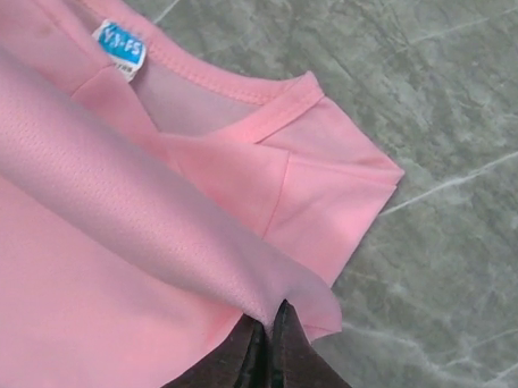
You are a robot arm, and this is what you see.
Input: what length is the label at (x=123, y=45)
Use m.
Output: ~0.026m.
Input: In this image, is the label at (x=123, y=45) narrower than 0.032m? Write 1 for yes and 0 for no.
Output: 1
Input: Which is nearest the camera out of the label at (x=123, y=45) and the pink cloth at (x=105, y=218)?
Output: The pink cloth.
